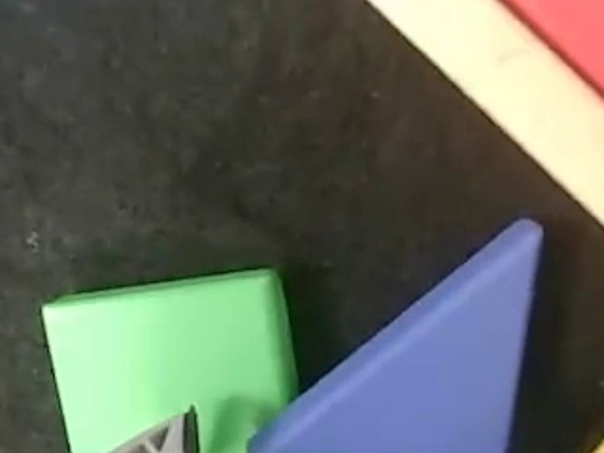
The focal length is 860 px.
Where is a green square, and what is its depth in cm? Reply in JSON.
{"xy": [165, 376], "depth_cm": 12.1}
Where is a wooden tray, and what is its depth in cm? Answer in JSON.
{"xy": [542, 95], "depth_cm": 10.3}
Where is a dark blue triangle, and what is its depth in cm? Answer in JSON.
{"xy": [418, 427], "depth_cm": 10.9}
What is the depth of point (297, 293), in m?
0.122
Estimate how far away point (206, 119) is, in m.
0.121
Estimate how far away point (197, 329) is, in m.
0.119
